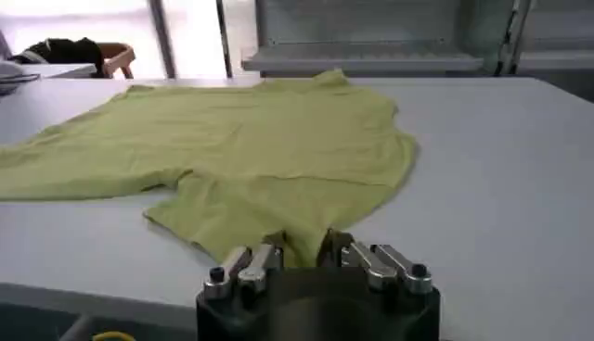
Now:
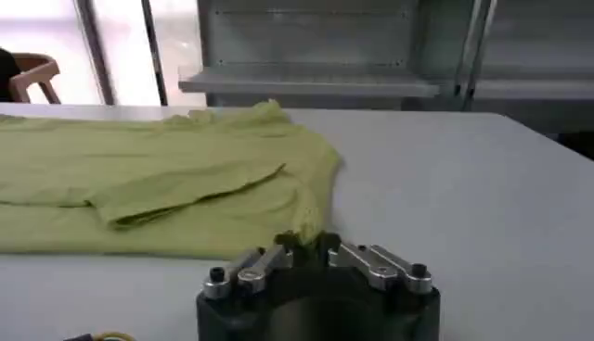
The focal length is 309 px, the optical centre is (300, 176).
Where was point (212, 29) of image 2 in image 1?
[266, 13]
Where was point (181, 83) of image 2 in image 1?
[243, 63]
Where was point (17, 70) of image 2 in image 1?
[102, 58]
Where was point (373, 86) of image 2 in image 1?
[417, 61]
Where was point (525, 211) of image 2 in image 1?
[532, 138]
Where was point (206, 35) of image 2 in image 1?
[261, 19]
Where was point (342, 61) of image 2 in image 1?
[388, 39]
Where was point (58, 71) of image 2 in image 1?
[134, 57]
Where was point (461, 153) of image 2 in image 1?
[490, 105]
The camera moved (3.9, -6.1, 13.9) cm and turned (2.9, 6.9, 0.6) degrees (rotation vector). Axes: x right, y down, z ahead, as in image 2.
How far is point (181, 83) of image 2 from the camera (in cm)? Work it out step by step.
In image 1: (243, 63)
Lens distortion: small
Corrected for the turn = (243, 63) rotated by (-2.9, -6.9, -0.6) degrees = (204, 78)
Shift in x = 204 - 181 = 23 px
Pixels from centre = 204 - 300 = -96 px
Depth = (focal length × move right - pixels from centre × move ahead) / shift = (309 × 3.9 - (-96) × 13.9) / 23 = (1205.1 - (-1334.4)) / 23 = 2539.5 / 23 = 110.4 cm
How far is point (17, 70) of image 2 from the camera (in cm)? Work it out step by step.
In image 1: (102, 58)
Lens distortion: small
Corrected for the turn = (102, 58) rotated by (-2.9, -6.9, -0.6) degrees = (48, 68)
Shift in x = 48 - 17 = 31 px
Pixels from centre = 48 - 300 = -252 px
Depth = (focal length × move right - pixels from centre × move ahead) / shift = (309 × 3.9 - (-252) × 13.9) / 31 = (1205.1 - (-3502.8)) / 31 = 4707.9 / 31 = 151.9 cm
